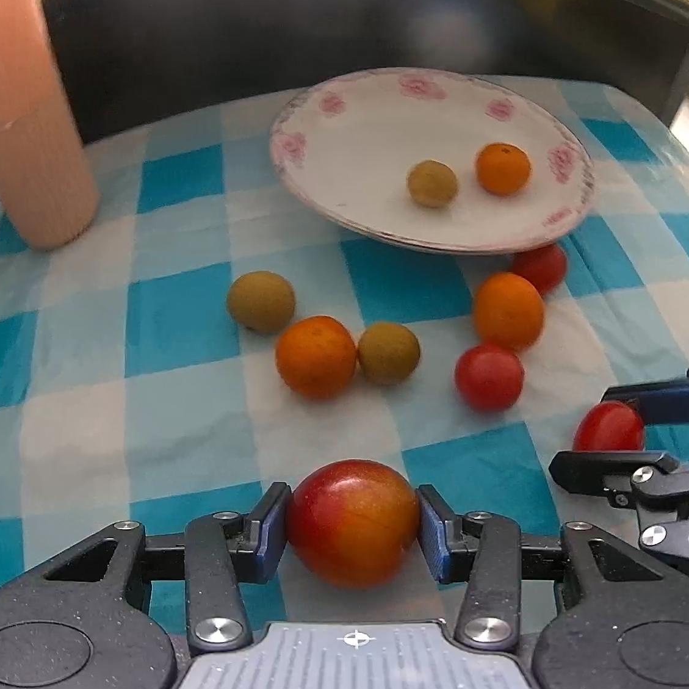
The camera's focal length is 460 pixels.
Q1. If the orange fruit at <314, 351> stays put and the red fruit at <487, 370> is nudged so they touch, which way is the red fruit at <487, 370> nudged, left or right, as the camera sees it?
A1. left

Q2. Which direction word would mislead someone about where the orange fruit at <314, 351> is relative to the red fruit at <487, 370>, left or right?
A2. right

